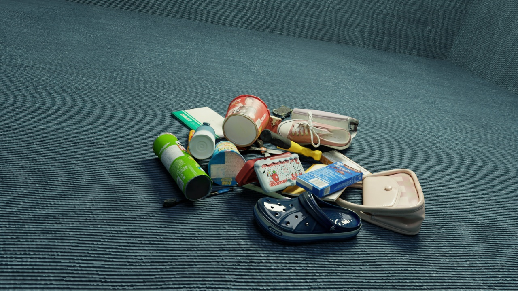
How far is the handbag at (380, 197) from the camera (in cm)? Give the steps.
Endpoints: (335, 201), (424, 201)
Actual size: about 23.1 cm
Size in the image = 424 - 335 = 89 px
Focal length: about 370 px
Depth = focal length * actual size / size in the image = 370 * 23.1 / 89 = 96.0 cm
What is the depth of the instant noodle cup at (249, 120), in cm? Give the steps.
Endpoints: (246, 94), (246, 146)
Actual size: about 15.5 cm
Size in the image = 146 - 94 = 52 px
Depth = focal length * actual size / size in the image = 370 * 15.5 / 52 = 110.3 cm
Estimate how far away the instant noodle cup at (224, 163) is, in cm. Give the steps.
Endpoints: (234, 144), (218, 184)
Actual size: about 11.4 cm
Size in the image = sqrt((234 - 218)^2 + (184 - 144)^2) = 43 px
Depth = focal length * actual size / size in the image = 370 * 11.4 / 43 = 98.1 cm
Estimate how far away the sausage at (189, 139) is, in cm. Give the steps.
Endpoints: (192, 129), (188, 153)
Actual size: about 7.0 cm
Size in the image = sqrt((192 - 188)^2 + (153 - 129)^2) = 24 px
Depth = focal length * actual size / size in the image = 370 * 7.0 / 24 = 107.9 cm
